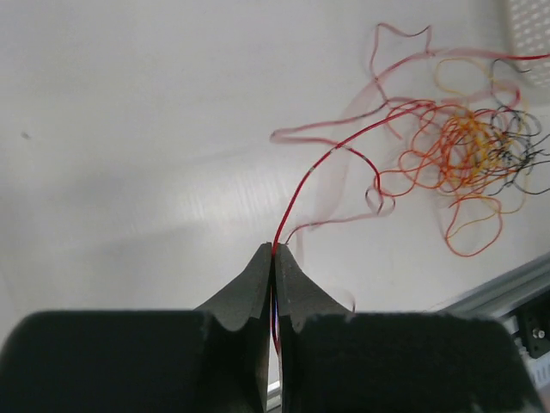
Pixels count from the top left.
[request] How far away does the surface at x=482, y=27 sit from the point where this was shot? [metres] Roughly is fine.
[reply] 0.40
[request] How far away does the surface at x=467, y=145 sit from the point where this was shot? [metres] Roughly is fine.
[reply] 0.39
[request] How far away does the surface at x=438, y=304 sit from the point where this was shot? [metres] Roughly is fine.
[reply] 0.38
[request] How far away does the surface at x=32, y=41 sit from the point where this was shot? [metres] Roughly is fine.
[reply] 0.26
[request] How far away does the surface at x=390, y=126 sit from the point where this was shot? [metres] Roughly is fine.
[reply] 0.36
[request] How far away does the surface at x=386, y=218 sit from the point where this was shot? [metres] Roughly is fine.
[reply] 0.36
